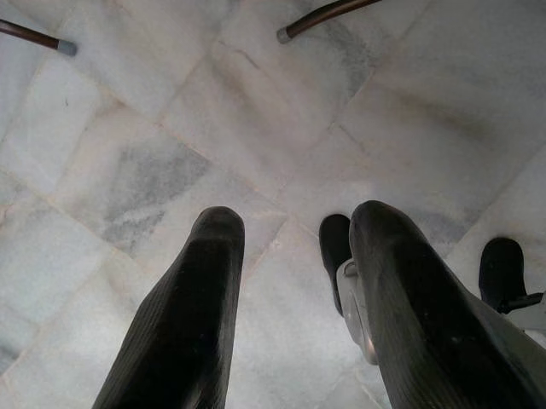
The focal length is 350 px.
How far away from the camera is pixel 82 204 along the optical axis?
0.682 m

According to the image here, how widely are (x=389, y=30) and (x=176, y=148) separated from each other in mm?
450

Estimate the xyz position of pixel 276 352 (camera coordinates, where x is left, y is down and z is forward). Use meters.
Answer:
(-0.003, 0.279, 0.650)

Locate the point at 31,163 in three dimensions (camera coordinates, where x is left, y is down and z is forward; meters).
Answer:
(0.486, -0.081, 0.689)

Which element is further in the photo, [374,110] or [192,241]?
[374,110]

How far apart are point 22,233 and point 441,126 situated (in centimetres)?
83.4

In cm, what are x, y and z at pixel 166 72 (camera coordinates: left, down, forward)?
(20.7, -25.1, 66.1)

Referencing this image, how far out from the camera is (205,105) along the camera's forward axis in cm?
65.6

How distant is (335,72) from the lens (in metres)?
0.636

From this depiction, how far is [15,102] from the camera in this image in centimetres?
68.7

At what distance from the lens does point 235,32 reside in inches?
25.59

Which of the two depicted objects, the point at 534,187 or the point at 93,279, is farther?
the point at 93,279

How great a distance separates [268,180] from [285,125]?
0.106 meters

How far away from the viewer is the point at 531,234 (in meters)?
0.612

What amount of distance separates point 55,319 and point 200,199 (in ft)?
1.255

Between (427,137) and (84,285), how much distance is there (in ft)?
2.346

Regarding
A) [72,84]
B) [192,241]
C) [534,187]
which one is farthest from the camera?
[72,84]

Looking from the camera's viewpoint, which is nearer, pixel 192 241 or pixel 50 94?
pixel 192 241

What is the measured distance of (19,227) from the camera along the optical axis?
27.33 inches

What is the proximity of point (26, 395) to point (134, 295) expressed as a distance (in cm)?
30.8

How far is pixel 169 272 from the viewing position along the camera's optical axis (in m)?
0.070

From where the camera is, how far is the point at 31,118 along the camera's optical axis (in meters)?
0.686

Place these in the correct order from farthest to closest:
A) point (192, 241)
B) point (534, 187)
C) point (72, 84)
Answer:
point (72, 84), point (534, 187), point (192, 241)
